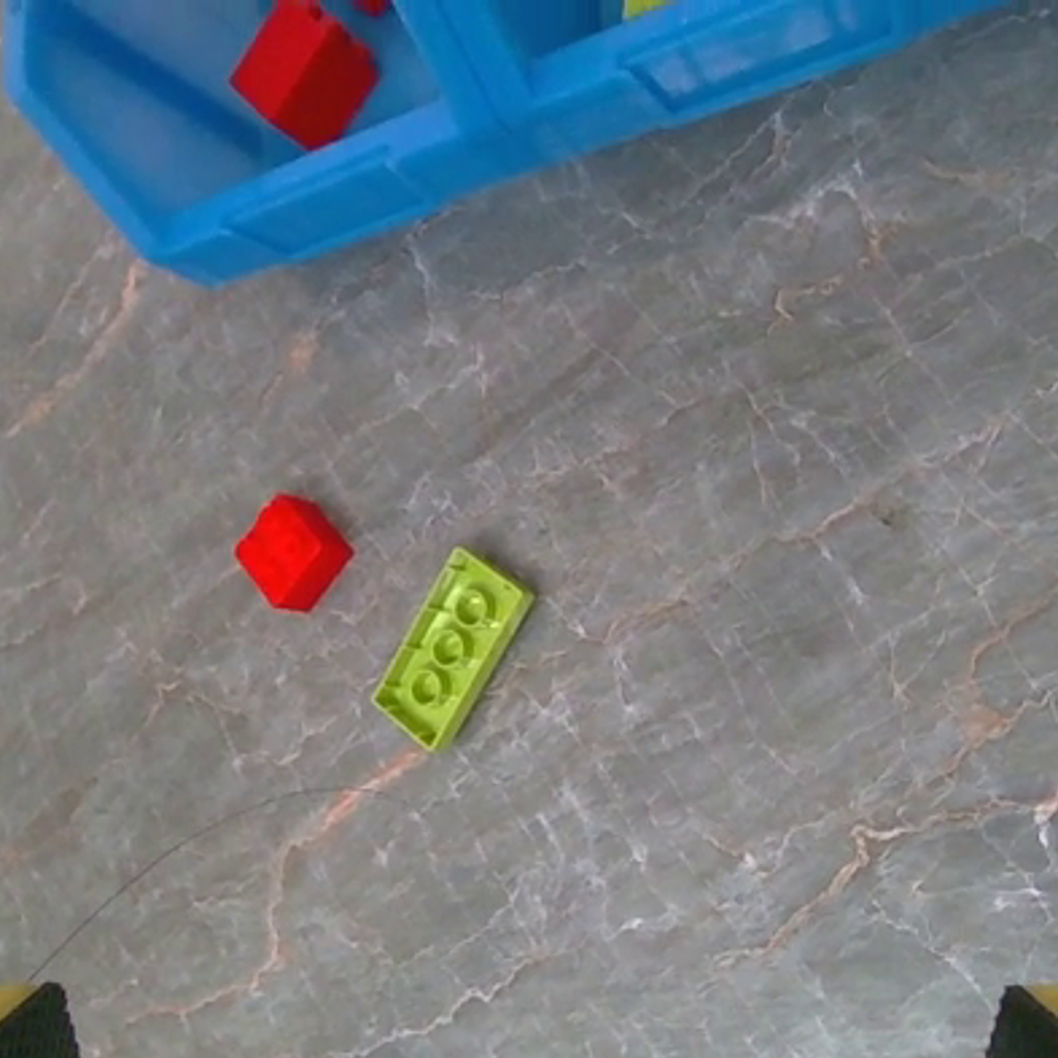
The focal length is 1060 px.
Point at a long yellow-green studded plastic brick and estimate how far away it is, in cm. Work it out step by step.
Pixel: (475, 607)
Opposite edges: (404, 729), (496, 571)
Apparent size = sqrt((496 - 404)**2 + (729 - 571)**2) = 183 px
Actual size ~ 6.4 cm
Depth = focal length * actual size / apparent size = 1060 * 6.4 / 183 = 37.1 cm
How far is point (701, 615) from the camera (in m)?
0.33
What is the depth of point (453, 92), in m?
0.31
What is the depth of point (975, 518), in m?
0.29
